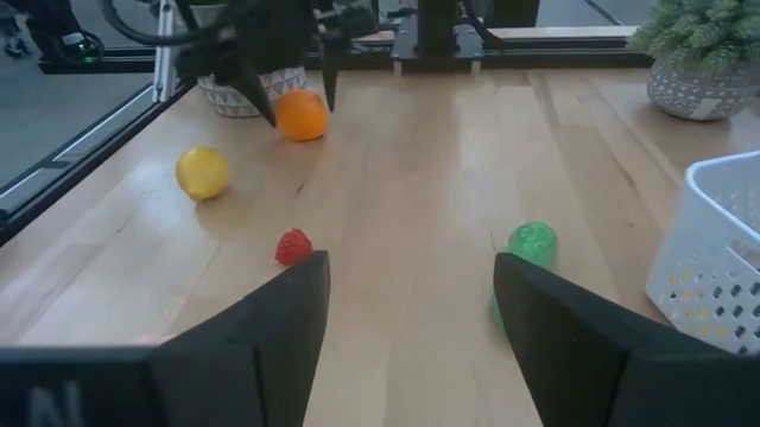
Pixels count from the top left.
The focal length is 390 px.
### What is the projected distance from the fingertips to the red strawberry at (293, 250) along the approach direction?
Approx. 0.15 m.

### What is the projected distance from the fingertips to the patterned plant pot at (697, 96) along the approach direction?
Approx. 0.29 m.

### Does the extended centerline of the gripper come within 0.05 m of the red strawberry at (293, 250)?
No.

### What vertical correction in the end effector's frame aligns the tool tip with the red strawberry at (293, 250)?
Down 0.07 m.

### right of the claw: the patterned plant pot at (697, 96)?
Yes.

